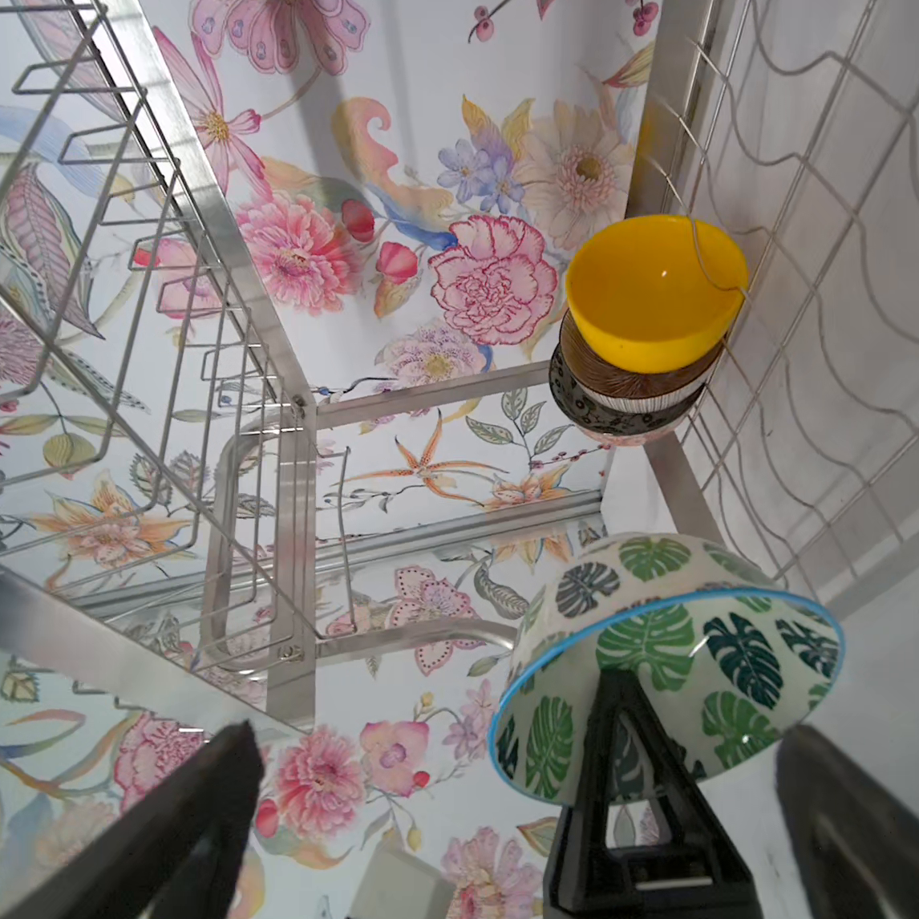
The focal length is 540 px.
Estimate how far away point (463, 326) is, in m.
0.58
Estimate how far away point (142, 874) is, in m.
0.07
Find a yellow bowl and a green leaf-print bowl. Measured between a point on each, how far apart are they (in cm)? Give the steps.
Yellow bowl: pixel (645, 261), depth ≈ 36.9 cm
Green leaf-print bowl: pixel (623, 596), depth ≈ 15.6 cm
Gap in the image plane ≈ 17.2 cm
Depth gap = 36.9 - 15.6 = 21.3 cm
Total distance = √(gap in the image plane² + depth gap²) = √(17.2² + 21.3²) = 27.4 cm
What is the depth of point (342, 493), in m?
0.77
